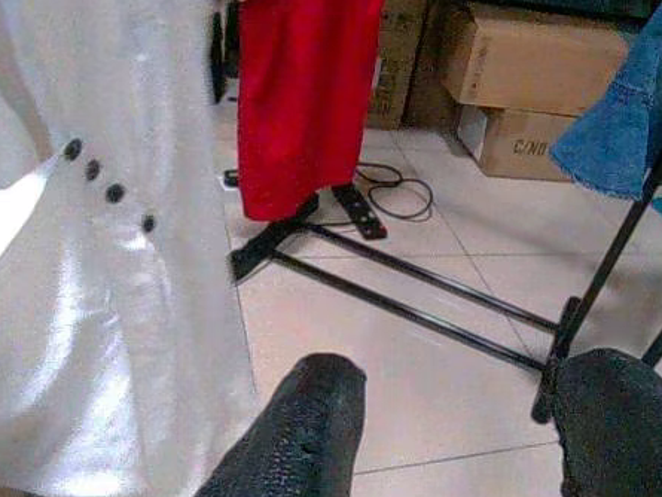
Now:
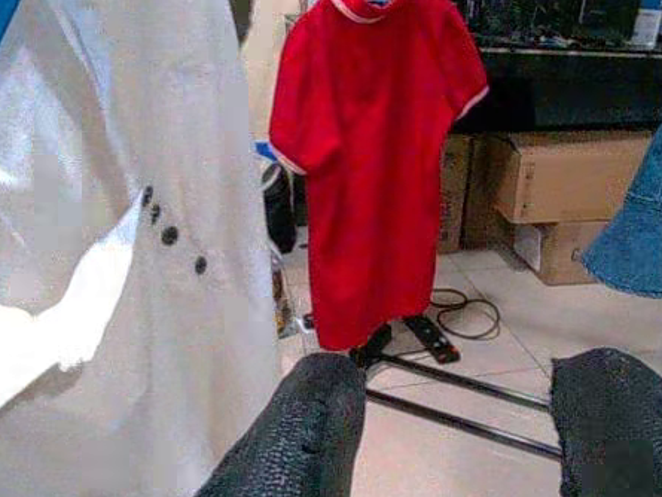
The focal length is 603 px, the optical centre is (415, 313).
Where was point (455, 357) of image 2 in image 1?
[382, 235]
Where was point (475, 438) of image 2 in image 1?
[397, 318]
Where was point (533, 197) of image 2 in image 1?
[484, 76]
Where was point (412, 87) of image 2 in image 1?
out of view
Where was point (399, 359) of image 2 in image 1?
[324, 230]
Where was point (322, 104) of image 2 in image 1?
out of view
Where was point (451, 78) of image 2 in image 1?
out of view
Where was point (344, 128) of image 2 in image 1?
out of view
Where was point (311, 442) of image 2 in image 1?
on the gripper
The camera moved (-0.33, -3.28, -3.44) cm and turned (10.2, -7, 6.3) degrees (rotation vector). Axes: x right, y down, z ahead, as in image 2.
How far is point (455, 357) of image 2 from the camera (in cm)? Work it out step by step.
In image 1: (382, 235)
Lens distortion: small
Corrected for the turn = (382, 235) rotated by (-10.2, 7, -6.3) degrees = (453, 343)
Parallax in y = 343 - 357 = -14 px
Pixels from centre = 343 - 313 = 30 px
Depth = (focal length * move down - pixels from centre * move ahead) / parallax = (603 * (-3.28) - 30 * (-3.44)) / (-14) = (-1977.84 - (-103.2)) / (-14) = -1874.64 / (-14) = 133.9 cm
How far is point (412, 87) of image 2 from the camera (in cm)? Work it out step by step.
In image 1: out of view, so can't triangulate
Depth: about 104.7 cm
